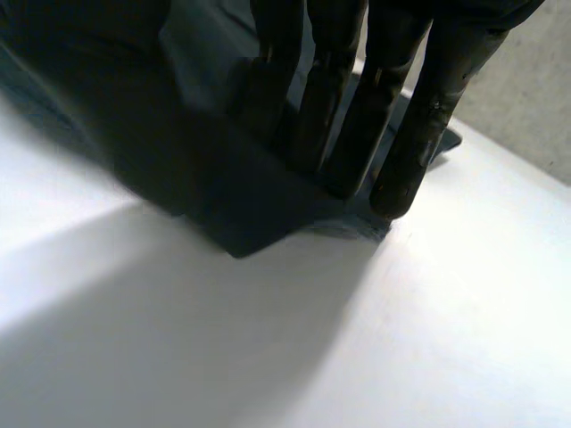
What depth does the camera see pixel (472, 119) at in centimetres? 62.1
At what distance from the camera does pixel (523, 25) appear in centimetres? 54.6
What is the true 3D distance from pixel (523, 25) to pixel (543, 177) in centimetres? 24.2
